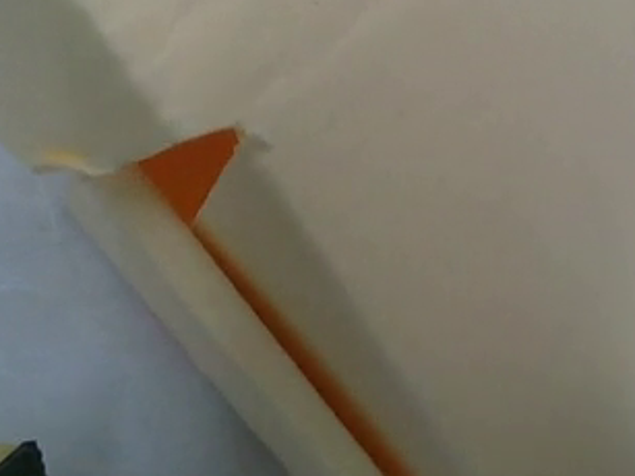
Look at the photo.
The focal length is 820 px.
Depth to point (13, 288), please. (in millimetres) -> It's about 119 millimetres away.
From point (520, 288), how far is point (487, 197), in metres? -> Close to 0.012 metres.
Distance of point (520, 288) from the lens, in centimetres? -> 9.4 centimetres.
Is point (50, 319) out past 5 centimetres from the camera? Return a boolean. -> True
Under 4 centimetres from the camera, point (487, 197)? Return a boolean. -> False
